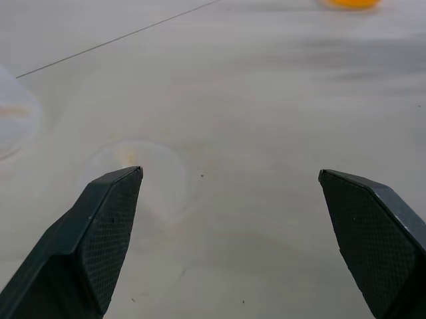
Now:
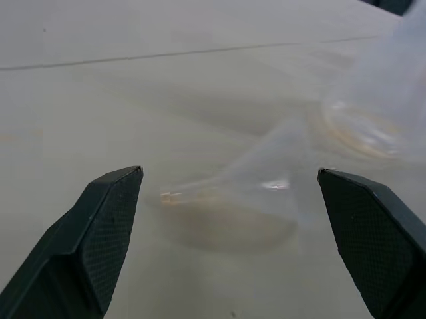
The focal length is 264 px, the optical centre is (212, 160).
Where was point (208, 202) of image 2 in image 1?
[183, 135]
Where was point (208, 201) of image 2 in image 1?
[184, 135]
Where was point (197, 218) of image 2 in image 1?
[180, 146]
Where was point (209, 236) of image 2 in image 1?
[191, 153]
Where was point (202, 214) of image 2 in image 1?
[182, 143]
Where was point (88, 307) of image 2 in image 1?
on the gripper
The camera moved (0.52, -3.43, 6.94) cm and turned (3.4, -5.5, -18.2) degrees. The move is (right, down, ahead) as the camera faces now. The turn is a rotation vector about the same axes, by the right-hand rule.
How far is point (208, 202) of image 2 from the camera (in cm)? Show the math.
In image 1: (183, 135)
Lens distortion: small
Corrected for the turn = (183, 135) rotated by (-3.4, 5.5, 18.2) degrees = (215, 147)
Disparity in y = 147 - 202 = -55 px
Pixels from centre = 147 - 160 = -13 px
Depth = (focal length × move down - pixels from centre × move ahead) / disparity = (264 × (-3.43) - (-13) × 6.94) / (-55) = (-905.52 - (-90.22)) / (-55) = -815.3 / (-55) = 14.8 cm
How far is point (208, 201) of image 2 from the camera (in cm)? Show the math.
In image 1: (184, 135)
Lens distortion: small
Corrected for the turn = (184, 135) rotated by (-3.4, 5.5, 18.2) degrees = (216, 147)
Disparity in y = 147 - 201 = -54 px
Pixels from centre = 147 - 160 = -13 px
Depth = (focal length × move down - pixels from centre × move ahead) / disparity = (264 × (-3.43) - (-13) × 6.94) / (-54) = (-905.52 - (-90.22)) / (-54) = -815.3 / (-54) = 15.1 cm
